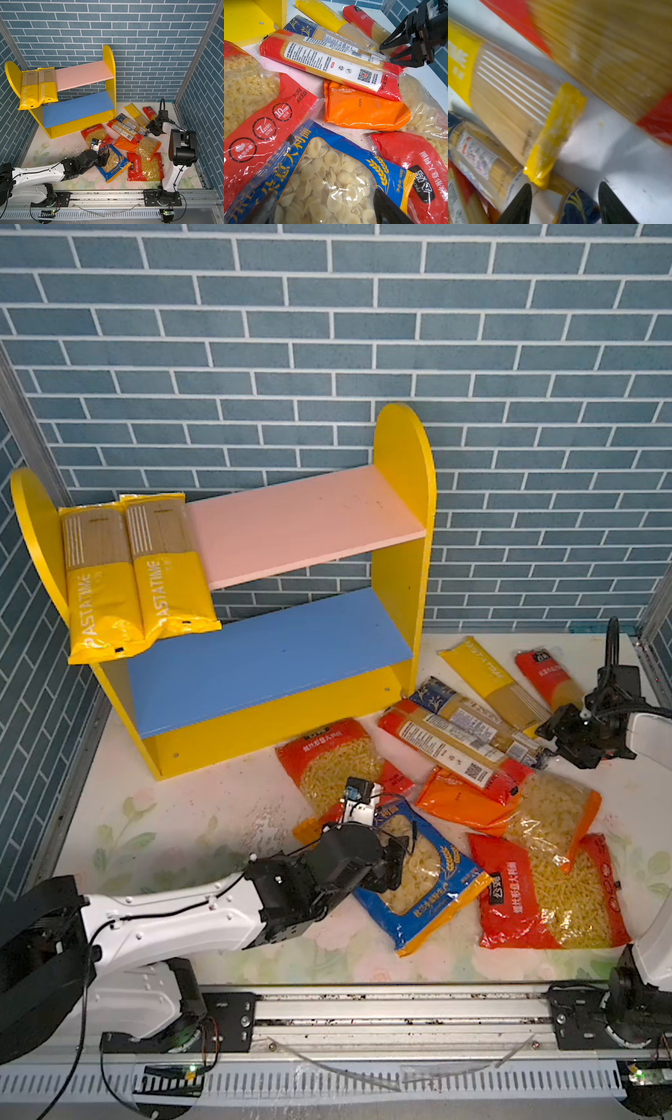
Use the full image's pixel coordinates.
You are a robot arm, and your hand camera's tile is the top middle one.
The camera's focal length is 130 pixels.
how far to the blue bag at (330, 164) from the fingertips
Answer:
3.0 inches
